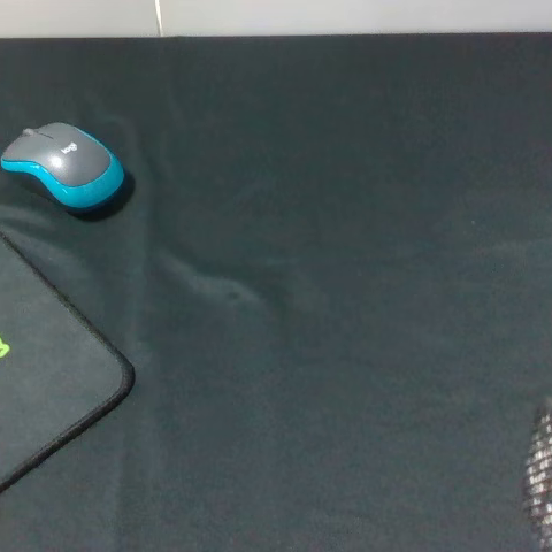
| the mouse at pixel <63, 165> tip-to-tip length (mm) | 81 |
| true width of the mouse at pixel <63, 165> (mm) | 51 |
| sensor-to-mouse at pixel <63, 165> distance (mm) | 464 |
